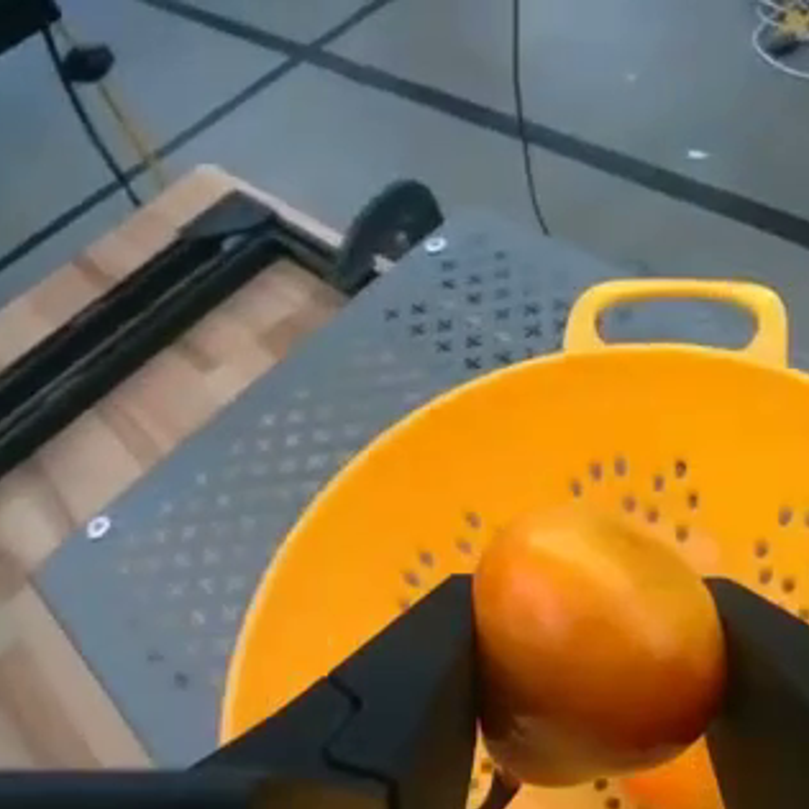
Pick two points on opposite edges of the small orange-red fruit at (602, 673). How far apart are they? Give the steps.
Physical size ~ 2.8 cm
Edges: (591, 511), (610, 774)
Size in pixels = sqrt((610 - 591)**2 + (774 - 511)**2) = 264 px
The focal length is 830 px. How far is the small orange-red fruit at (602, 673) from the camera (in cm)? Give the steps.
Depth = focal length * physical size / size in pixels = 830 * 2.8 / 264 = 8.8 cm
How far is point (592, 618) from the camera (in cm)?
8.5
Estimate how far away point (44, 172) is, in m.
2.765
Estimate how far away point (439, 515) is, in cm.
21.4
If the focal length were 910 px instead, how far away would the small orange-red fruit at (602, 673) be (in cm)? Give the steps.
Depth = focal length * physical size / size in pixels = 910 * 2.8 / 264 = 9.7 cm
